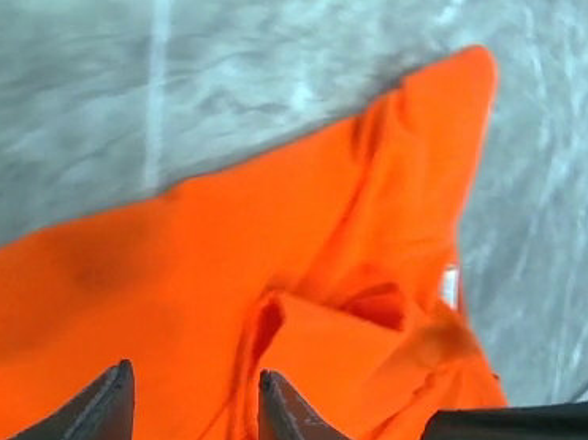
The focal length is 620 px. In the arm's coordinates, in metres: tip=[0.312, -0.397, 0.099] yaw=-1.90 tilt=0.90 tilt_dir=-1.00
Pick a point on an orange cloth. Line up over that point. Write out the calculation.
Orange cloth: pixel (297, 263)
Where the gripper would land: (66, 321)
Offset right in the image ≈ 0.089 m
Offset up in the image ≈ 0.014 m
Image right, in the arm's axes = (cos(yaw), sin(yaw)) = (cos(-1.90), sin(-1.90)) = (-0.323, -0.946)
Image up, in the arm's axes = (-sin(yaw), cos(yaw)) = (0.946, -0.323)
Move = offset right × image right + offset up × image up = 0.089 × (-0.323, -0.946) + 0.014 × (0.946, -0.323) = (-0.016, -0.089) m
Goal = tip + move = (0.312, -0.397) + (-0.016, -0.089) = (0.296, -0.486) m
Distance to move = √((-0.016)² + (-0.089)²) = 0.090 m
Already lined up (within 0.02 m)? 0.090 ≥ 0.02, so no
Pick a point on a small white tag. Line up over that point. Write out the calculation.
Small white tag: pixel (452, 276)
Where the gripper would land: (66, 321)
Offset right in the image ≈ 0.200 m
Offset up in the image ≈ -0.003 m
Image right, in the arm's axes = (cos(yaw), sin(yaw)) = (cos(-1.90), sin(-1.90)) = (-0.323, -0.946)
Image up, in the arm's axes = (-sin(yaw), cos(yaw)) = (0.946, -0.323)
Move = offset right × image right + offset up × image up = 0.200 × (-0.323, -0.946) + (-0.003) × (0.946, -0.323) = (-0.067, -0.188) m
Goal = tip + move = (0.312, -0.397) + (-0.067, -0.188) = (0.245, -0.585) m
Distance to move = √((-0.067)² + (-0.188)²) = 0.200 m
Already lined up (within 0.02 m)? 0.200 ≥ 0.02, so no
